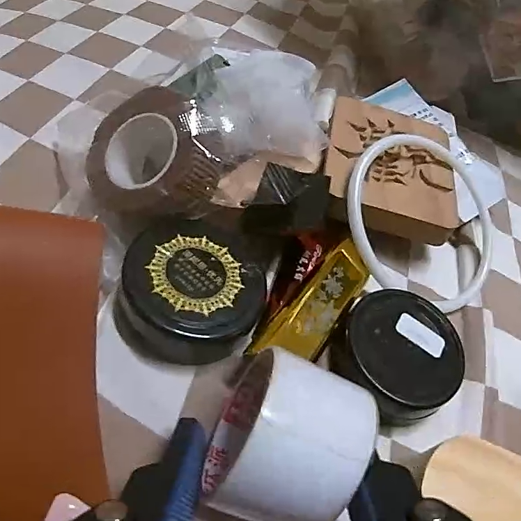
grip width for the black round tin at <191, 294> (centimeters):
4.6
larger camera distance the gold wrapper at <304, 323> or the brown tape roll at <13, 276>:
gold wrapper
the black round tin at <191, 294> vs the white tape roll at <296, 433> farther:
black round tin
